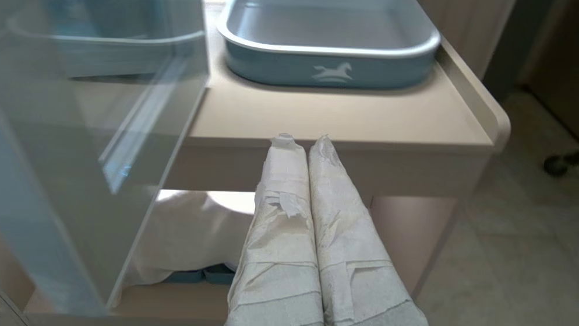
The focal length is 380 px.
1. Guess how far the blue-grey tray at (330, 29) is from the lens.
I'd say 74.8cm.
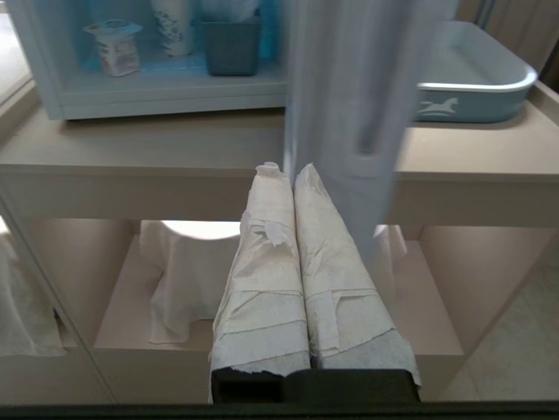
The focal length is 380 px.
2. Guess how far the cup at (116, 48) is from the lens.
I'd say 50.7cm.
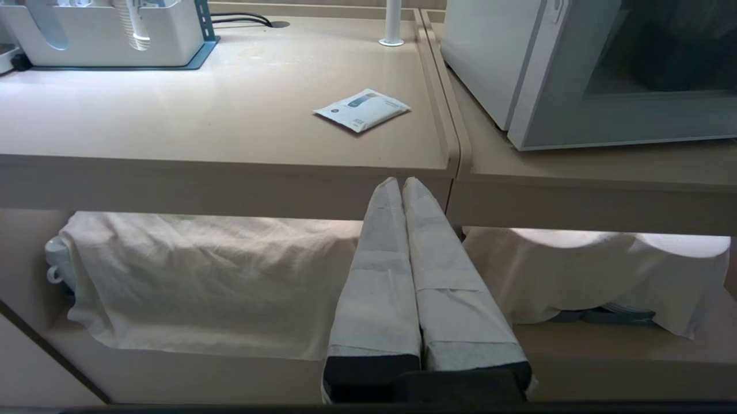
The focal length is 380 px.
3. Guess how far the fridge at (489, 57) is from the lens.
I'd say 55.0cm.
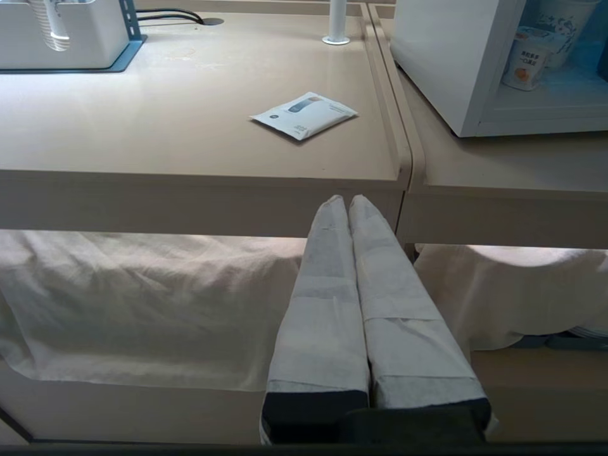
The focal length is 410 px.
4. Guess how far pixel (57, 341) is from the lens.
I'd say 84.7cm.
